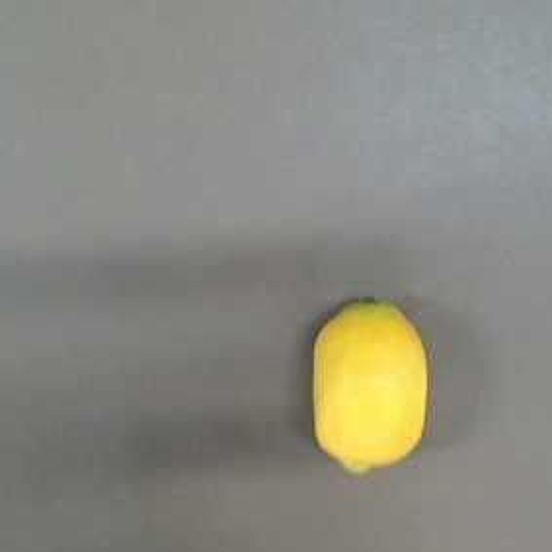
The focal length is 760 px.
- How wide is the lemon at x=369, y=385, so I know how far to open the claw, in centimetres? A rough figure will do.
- approx. 6 centimetres
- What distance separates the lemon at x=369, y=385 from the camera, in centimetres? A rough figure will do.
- approx. 38 centimetres
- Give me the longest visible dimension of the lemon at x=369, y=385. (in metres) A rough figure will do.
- approx. 0.09 metres
